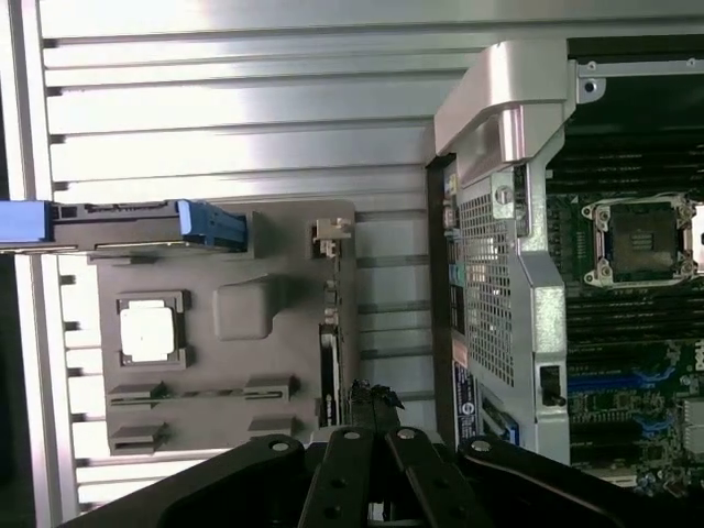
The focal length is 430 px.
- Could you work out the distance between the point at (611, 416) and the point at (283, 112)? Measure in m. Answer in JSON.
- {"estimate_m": 0.382}
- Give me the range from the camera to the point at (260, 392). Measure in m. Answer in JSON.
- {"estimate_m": 0.347}
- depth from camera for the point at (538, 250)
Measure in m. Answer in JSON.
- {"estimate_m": 0.223}
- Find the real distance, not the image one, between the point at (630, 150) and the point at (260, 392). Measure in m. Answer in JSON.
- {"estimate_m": 0.365}
